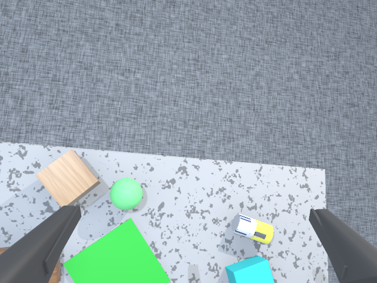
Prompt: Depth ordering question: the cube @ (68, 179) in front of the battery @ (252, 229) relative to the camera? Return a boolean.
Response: true

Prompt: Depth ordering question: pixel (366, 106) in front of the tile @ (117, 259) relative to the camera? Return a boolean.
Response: false

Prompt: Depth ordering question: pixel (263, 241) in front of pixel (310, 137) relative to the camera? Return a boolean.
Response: true

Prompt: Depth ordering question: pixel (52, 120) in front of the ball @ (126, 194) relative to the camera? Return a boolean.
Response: false

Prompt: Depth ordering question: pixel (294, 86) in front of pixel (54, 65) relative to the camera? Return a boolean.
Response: false

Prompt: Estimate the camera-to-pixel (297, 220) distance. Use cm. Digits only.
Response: 44.5

